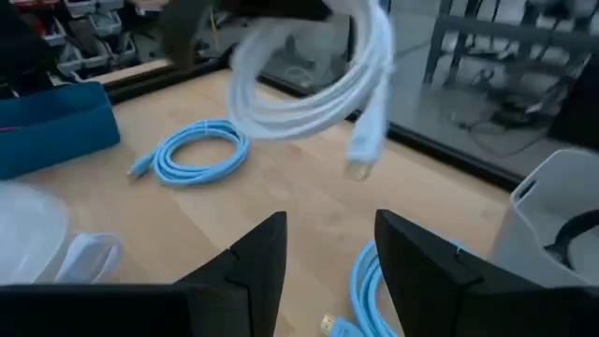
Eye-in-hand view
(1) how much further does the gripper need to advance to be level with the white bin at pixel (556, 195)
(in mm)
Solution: 183
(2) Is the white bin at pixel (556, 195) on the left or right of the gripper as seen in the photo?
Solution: right
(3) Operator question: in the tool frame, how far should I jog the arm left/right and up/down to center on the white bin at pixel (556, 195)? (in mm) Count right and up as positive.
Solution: (253, -78)
